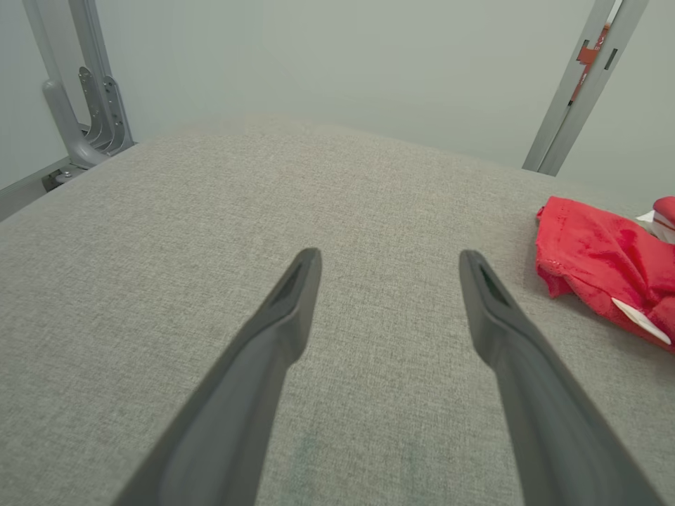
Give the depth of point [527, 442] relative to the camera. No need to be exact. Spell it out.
six centimetres
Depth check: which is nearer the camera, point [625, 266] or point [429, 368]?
point [429, 368]
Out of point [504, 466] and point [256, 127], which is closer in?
point [504, 466]
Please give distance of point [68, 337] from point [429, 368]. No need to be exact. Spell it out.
nineteen centimetres
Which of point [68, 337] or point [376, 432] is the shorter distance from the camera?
point [376, 432]
